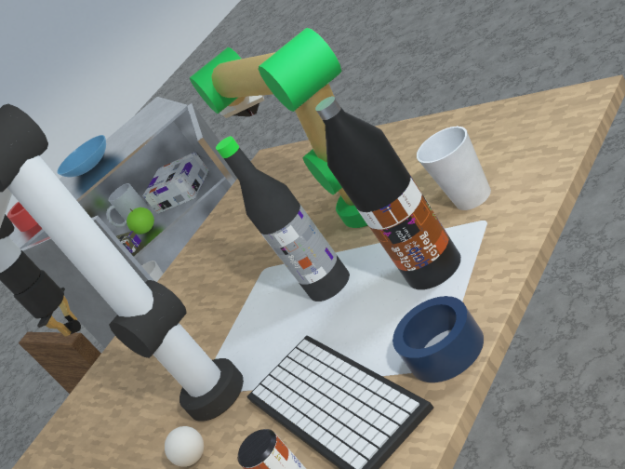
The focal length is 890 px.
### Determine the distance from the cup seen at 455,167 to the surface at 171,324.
0.48 m

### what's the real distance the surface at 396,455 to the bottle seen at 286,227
0.41 m

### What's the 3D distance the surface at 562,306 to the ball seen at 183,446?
1.56 m

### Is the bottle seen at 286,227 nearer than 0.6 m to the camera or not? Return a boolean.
false

